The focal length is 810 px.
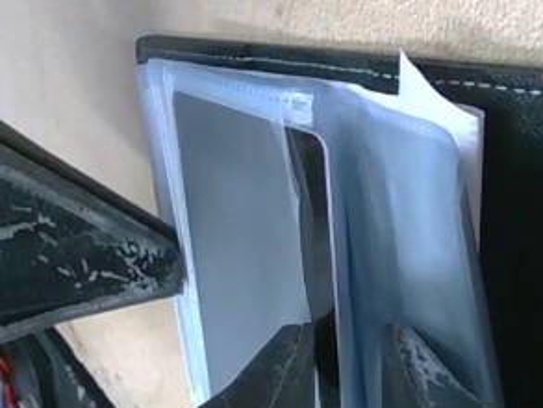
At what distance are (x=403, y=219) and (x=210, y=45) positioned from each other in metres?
0.074

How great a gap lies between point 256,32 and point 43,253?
7.0cm

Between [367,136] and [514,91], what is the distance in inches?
1.18

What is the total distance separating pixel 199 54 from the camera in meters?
0.186

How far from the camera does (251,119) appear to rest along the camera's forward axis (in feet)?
0.507

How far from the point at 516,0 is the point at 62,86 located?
0.691ft

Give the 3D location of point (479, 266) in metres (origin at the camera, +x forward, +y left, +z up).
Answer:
(0.118, -0.031, -0.009)

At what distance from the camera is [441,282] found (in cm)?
12.3

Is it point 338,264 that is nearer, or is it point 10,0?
point 338,264

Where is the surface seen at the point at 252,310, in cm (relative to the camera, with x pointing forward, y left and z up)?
(17.3, 0.3, -2.3)

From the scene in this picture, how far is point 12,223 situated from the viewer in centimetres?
18.4

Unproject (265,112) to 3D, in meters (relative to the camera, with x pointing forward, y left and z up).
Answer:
(0.150, 0.001, 0.017)

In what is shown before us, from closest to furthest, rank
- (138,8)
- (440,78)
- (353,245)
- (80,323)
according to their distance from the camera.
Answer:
(440,78), (353,245), (138,8), (80,323)

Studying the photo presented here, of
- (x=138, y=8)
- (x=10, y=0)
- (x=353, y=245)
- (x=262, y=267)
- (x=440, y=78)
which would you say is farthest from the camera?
(x=10, y=0)

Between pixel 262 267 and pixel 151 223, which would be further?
pixel 151 223

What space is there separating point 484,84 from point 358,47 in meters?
0.034

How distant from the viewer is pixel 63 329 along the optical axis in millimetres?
397

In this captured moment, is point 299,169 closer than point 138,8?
Yes

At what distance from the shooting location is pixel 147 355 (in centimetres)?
29.8

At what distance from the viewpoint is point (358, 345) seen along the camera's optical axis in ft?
0.483

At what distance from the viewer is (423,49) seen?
125 mm

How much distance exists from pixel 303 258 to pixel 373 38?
0.140ft

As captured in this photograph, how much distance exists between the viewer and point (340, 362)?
14.7 cm
